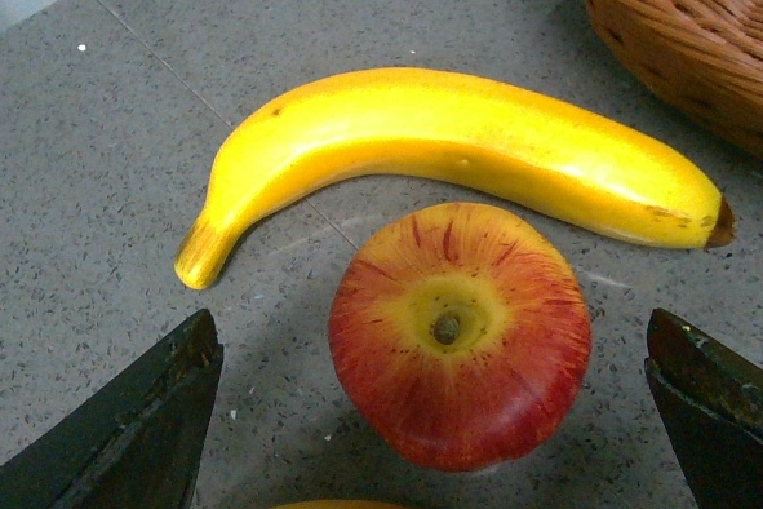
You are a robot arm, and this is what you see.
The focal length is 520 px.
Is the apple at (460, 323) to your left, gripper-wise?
no
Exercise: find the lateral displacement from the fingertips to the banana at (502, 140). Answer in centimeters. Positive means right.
+3.5
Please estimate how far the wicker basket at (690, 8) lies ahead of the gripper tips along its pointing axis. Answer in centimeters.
9.5
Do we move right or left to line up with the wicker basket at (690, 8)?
right
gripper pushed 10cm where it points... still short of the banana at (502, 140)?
no
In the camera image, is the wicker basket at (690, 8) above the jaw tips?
yes
